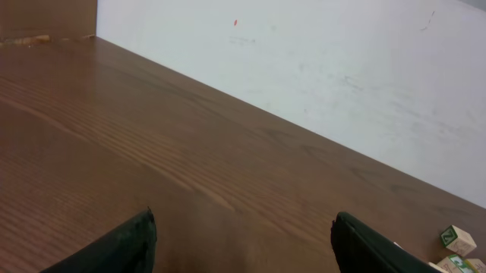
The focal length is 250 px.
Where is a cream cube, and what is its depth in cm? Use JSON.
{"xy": [456, 239], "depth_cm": 39.2}
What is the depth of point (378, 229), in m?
0.386
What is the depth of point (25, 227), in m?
0.216
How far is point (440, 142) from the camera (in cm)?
55.2
